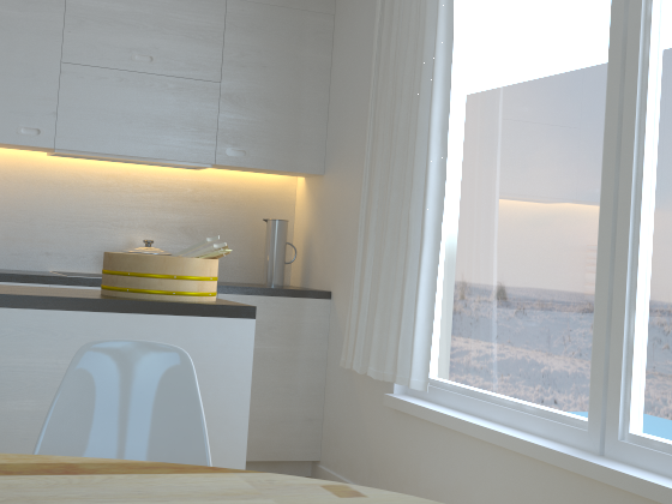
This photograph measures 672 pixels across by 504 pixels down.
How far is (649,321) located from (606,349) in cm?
20

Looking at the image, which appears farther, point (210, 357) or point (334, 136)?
point (334, 136)

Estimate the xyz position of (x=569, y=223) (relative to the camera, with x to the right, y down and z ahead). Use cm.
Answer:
(81, -10, 374)

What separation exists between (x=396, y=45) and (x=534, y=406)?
1.75m

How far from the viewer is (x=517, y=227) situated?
4035mm

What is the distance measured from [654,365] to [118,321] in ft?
5.36

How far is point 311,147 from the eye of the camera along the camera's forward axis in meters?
5.54

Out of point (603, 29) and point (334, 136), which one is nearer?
point (603, 29)

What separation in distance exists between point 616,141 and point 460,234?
1066mm

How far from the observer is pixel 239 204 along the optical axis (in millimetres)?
5794

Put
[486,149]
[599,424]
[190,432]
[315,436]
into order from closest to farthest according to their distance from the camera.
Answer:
[190,432]
[599,424]
[486,149]
[315,436]

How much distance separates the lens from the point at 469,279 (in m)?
4.33

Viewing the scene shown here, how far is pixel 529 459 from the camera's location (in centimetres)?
371

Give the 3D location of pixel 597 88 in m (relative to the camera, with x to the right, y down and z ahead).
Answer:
(0.89, -0.56, 3.64)

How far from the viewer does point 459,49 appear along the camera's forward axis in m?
4.53

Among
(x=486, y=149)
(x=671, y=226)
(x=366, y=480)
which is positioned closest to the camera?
(x=671, y=226)

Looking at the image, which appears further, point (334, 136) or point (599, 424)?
point (334, 136)

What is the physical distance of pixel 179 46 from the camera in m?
5.25

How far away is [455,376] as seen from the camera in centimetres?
439

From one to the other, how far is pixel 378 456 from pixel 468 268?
1.01 m

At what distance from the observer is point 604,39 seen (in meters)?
3.62

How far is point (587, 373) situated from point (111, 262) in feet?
5.30

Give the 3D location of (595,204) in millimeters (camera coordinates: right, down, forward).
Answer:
(874, -161, 3609)
